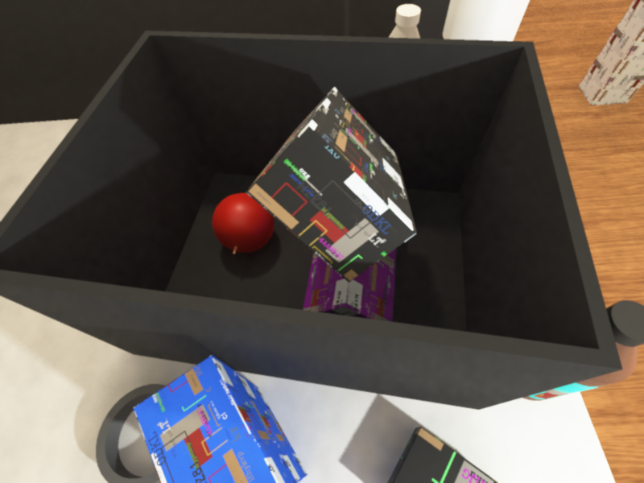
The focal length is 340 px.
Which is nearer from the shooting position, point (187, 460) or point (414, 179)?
point (187, 460)

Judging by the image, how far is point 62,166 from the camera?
0.932 feet

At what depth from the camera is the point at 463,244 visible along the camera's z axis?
17.98 inches

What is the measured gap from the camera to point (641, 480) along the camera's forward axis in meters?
1.030

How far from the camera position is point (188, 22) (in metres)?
0.685

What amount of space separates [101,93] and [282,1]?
48.4 cm

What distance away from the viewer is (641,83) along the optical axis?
1.760 metres

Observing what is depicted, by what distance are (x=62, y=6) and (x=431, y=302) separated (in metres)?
0.849

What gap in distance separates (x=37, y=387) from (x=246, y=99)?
0.422 metres

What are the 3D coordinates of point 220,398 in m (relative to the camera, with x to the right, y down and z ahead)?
(-0.070, 0.107, 0.235)

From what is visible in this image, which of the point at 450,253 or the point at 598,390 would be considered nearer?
the point at 450,253

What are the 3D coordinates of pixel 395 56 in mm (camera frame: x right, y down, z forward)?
(75, -188, 350)

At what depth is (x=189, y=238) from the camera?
0.494 meters

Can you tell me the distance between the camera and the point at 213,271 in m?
0.464

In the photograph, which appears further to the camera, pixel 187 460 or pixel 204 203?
pixel 204 203

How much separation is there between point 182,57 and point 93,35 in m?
0.486

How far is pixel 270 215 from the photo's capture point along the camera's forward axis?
1.449ft
